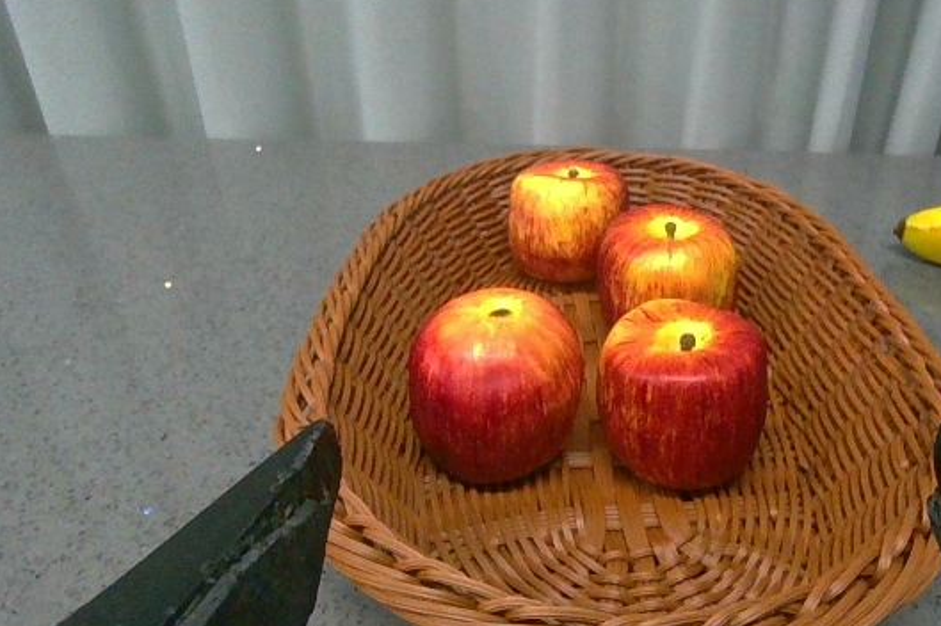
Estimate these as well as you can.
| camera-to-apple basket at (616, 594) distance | 9.2 inches |
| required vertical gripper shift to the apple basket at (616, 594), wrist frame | 5.4 inches down |
